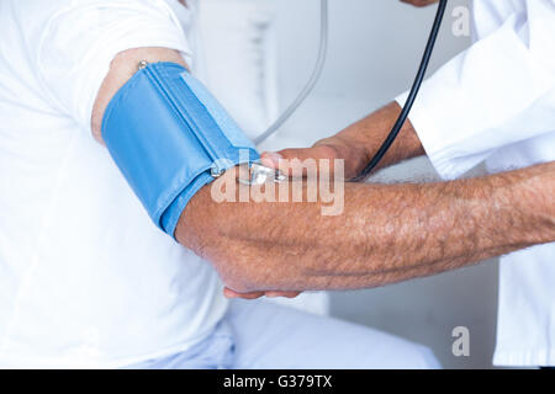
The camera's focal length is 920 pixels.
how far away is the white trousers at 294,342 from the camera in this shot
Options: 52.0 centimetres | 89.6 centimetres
89.6 centimetres
